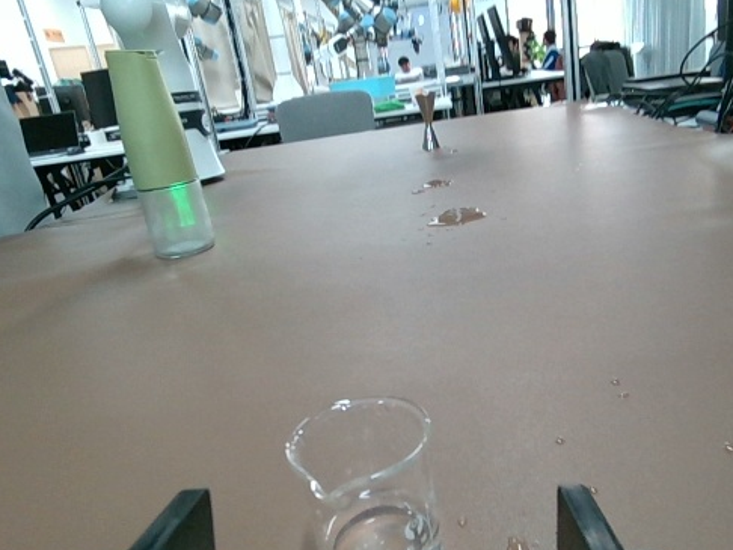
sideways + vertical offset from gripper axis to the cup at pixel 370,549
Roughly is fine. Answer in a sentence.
In the gripper frame, pointing the fingers straight at the cup at pixel 370,549 calls for a shift of 9 millimetres to the left and 42 millimetres down.
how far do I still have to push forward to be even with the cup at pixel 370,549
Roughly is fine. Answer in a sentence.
Projected onto the approach axis, the distance from the fingertips to the cup at pixel 370,549 comes to 41 millimetres.
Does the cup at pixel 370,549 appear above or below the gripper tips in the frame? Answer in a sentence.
In the frame, the cup at pixel 370,549 is below the gripper tips.
